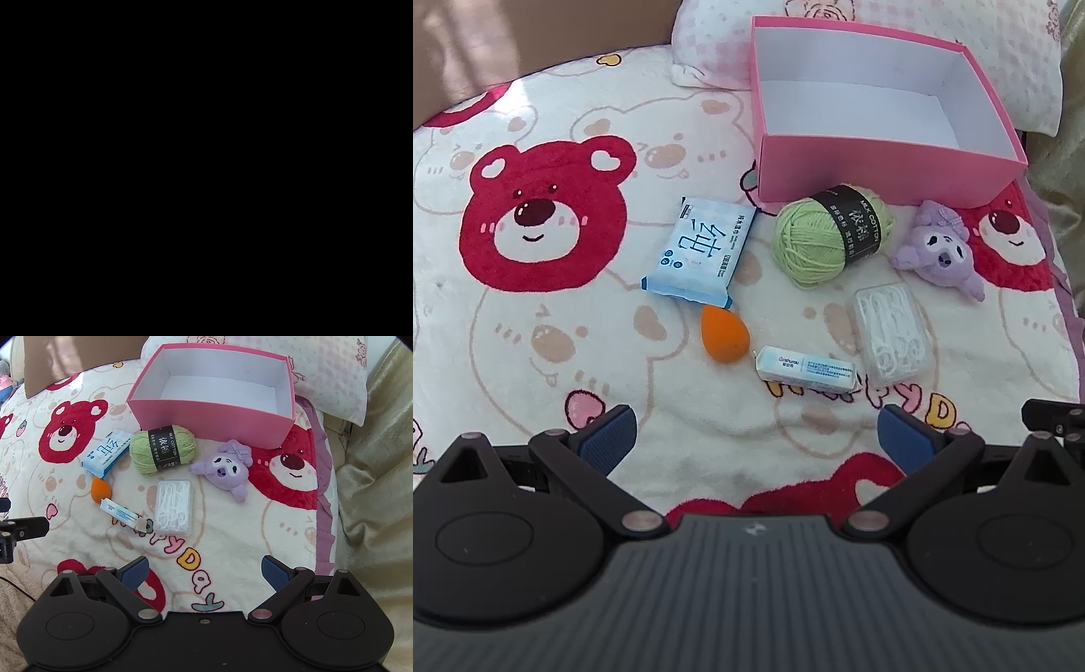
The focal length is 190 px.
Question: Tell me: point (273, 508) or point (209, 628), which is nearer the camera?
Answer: That's point (209, 628).

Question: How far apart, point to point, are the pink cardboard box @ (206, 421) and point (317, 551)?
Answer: It comes to 29.6cm.

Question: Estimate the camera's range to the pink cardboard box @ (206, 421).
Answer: 30.4cm.

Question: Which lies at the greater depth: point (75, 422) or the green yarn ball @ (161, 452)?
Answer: It would be point (75, 422).

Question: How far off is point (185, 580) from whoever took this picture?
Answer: The camera is 29.1cm from point (185, 580).

